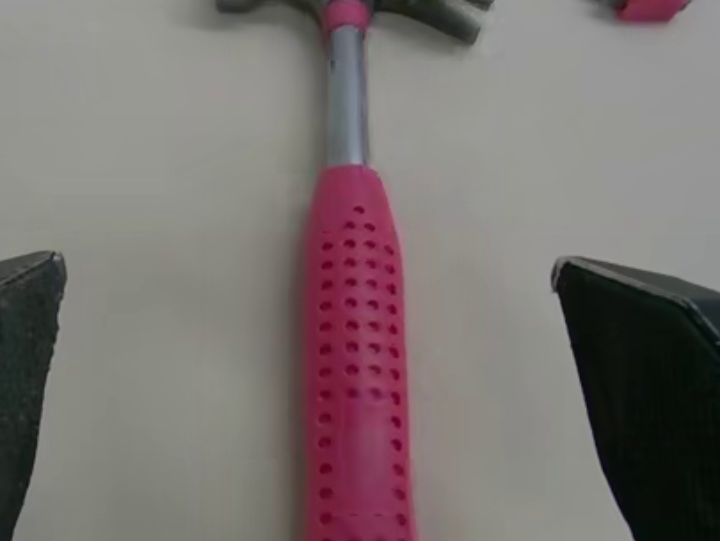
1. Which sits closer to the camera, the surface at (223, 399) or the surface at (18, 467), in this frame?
surface at (18, 467)
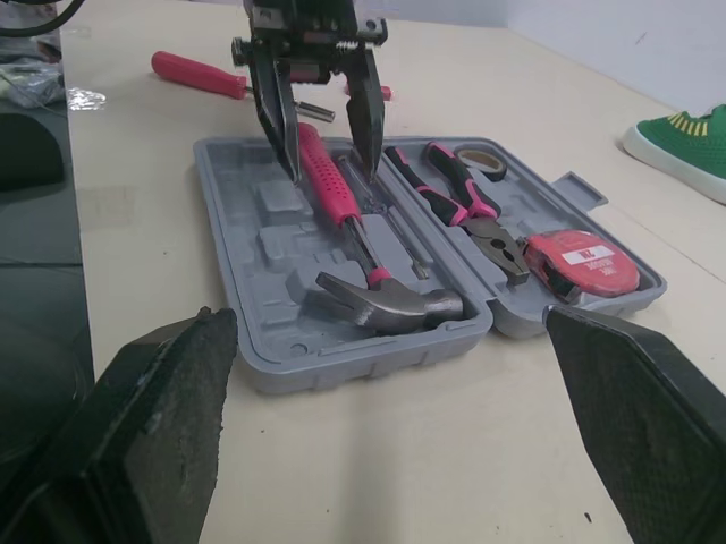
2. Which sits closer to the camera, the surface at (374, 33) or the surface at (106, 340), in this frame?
surface at (106, 340)
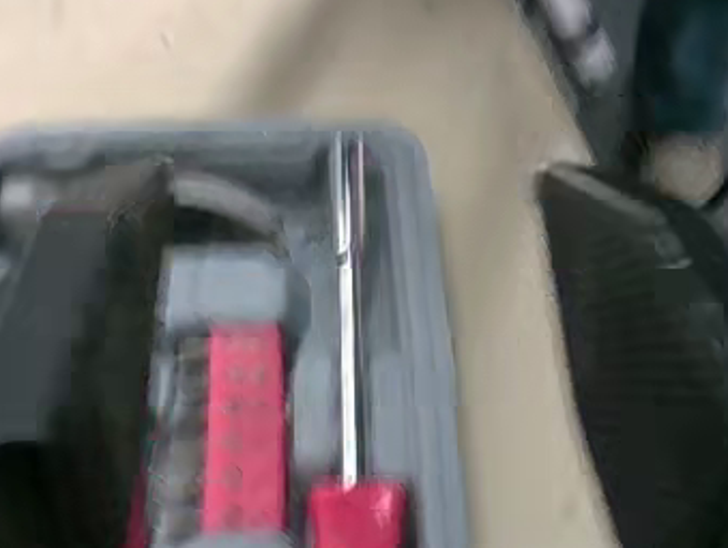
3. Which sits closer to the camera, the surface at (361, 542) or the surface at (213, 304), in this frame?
surface at (361, 542)
